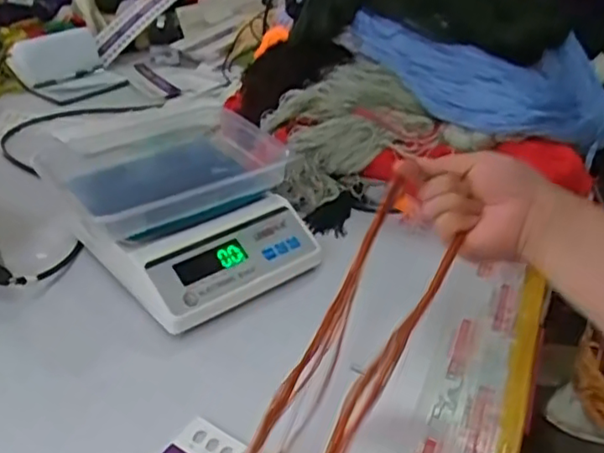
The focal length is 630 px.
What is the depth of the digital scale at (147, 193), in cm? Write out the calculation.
Endpoints: (98, 120), (199, 325)
Actual size ~ 25.6 cm
Size in pixels = sqrt((199 - 98)**2 + (325 - 120)**2) = 229 px
Depth = focal length * actual size / size in pixels = 630 * 25.6 / 229 = 70.4 cm
